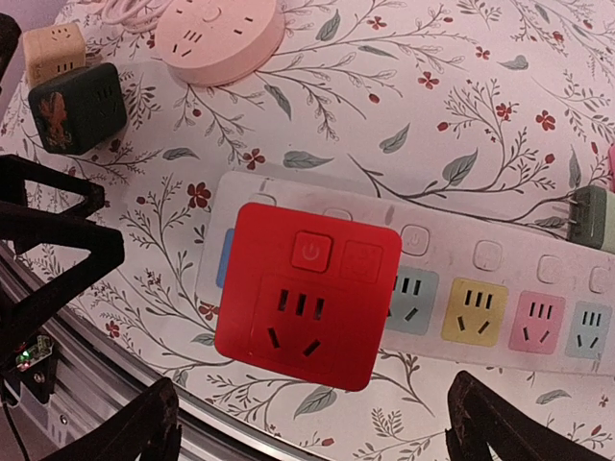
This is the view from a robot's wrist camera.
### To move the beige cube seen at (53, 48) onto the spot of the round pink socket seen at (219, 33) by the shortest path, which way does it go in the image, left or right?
right

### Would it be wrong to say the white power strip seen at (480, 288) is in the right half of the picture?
no

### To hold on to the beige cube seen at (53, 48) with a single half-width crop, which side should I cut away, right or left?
right

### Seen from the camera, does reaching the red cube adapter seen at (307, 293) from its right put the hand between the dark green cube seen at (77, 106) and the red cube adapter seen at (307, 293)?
no

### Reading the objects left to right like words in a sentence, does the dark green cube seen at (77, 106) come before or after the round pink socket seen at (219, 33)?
before

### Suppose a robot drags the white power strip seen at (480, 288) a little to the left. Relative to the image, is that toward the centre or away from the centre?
toward the centre

